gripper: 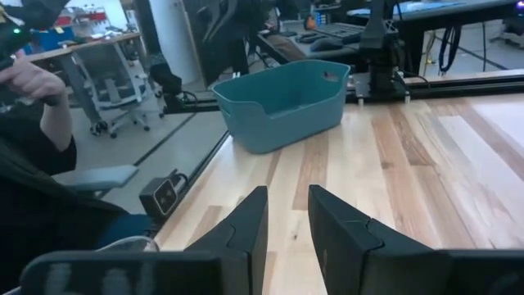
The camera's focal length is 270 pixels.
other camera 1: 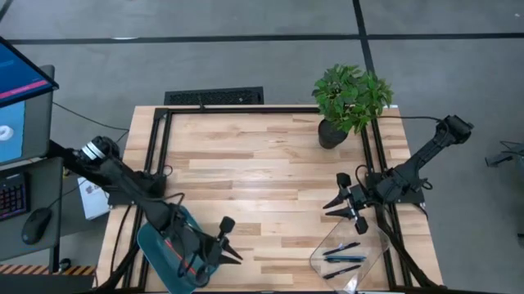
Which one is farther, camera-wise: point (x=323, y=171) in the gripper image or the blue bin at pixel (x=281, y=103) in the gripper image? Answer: My answer is the blue bin at pixel (x=281, y=103) in the gripper image.
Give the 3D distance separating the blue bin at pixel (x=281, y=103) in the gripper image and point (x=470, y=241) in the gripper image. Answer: roughly 19.1 inches
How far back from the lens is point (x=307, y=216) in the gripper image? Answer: About 14.6 inches.
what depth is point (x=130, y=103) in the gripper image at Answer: Looks like 120.8 inches.
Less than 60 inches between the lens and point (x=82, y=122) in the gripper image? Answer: no
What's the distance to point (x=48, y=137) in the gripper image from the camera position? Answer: The depth is 23.9 inches.
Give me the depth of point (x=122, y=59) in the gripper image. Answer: About 119.1 inches.
